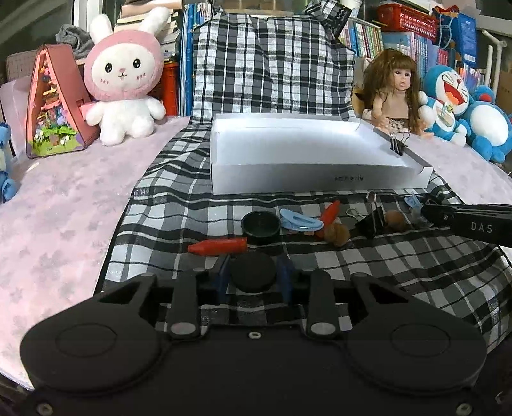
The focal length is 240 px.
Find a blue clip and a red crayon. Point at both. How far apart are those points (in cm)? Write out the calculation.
Blue clip: pixel (300, 221), depth ≈ 20.7 cm
Red crayon: pixel (218, 246), depth ≈ 18.0 cm
Offset across the image ≈ 7.0 cm
Depth offset = 20.7 - 18.0 = 2.7 cm
Distance = sqrt(offset across the image^2 + depth offset^2) = sqrt(7.0^2 + 2.7^2) = 7.5 cm
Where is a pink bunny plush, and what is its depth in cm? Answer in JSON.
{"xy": [123, 80], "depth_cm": 35.5}
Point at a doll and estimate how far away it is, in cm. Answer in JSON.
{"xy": [395, 92], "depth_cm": 48.6}
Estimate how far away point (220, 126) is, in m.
0.43
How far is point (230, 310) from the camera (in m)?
0.14
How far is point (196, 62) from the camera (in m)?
0.46
